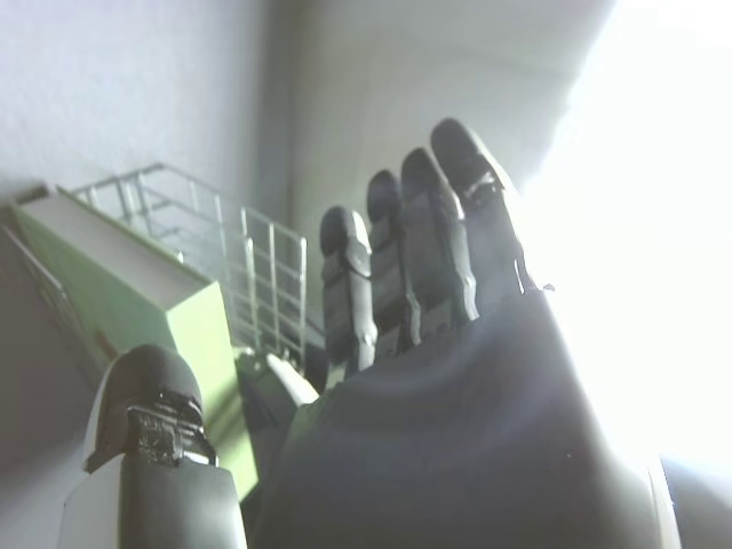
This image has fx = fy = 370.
the depth at the point at x=232, y=45? (in cm)
Answer: Approx. 30.9 centimeters
Give me the range from the camera to the point at x=293, y=26. (in cm)
Answer: Approx. 35.8 centimeters
What's the distance to the point at x=440, y=118 from the camera position? (in cm)
Answer: Approx. 37.5 centimeters
what depth is the point at x=515, y=150 at
(in cm)
Answer: Approx. 36.5 centimeters
For this image, determine the depth of the point at x=372, y=135. (in cm)
Answer: Approx. 40.4 centimeters
